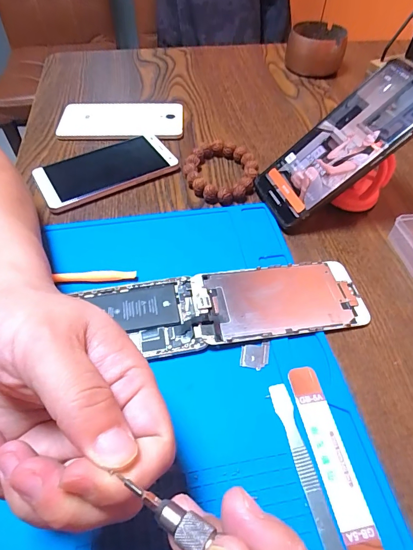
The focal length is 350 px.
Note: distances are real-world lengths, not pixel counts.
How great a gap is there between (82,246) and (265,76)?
41.8 cm

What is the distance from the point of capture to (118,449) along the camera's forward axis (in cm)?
13.0

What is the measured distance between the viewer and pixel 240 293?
27.7cm

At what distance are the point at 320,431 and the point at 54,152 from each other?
1.292ft

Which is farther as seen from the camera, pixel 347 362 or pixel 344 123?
pixel 344 123

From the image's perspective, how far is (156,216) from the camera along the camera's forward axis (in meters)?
0.34

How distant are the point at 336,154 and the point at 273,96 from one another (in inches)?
9.74

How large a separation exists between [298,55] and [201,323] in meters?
0.49

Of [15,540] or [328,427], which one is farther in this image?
[328,427]

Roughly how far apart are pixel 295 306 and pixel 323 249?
0.08 meters

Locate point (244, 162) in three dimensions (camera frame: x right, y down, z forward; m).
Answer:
(0.041, -0.124, 0.382)

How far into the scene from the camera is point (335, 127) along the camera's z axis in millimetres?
321

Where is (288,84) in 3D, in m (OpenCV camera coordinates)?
(0.125, -0.290, 0.527)

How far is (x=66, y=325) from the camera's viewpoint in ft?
0.51

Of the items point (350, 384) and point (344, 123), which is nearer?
point (350, 384)

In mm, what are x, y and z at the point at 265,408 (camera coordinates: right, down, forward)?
(39, 89, 230)

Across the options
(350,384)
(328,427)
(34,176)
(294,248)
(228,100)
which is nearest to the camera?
(328,427)

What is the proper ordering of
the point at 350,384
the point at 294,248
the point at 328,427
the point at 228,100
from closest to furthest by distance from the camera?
the point at 328,427 → the point at 350,384 → the point at 294,248 → the point at 228,100

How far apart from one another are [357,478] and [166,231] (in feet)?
0.82

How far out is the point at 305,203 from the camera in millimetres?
320

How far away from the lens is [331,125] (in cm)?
32.5

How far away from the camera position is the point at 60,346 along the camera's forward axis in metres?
0.15

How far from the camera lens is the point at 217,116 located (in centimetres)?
45.8
